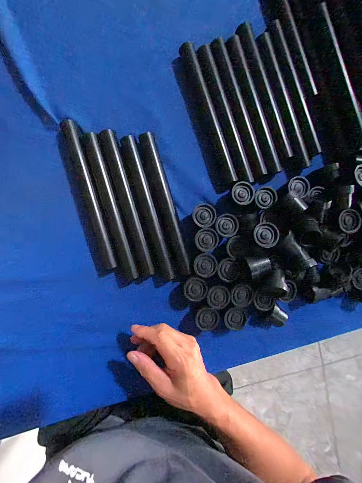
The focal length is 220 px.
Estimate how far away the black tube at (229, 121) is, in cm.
34.8
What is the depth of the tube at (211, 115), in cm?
34.9
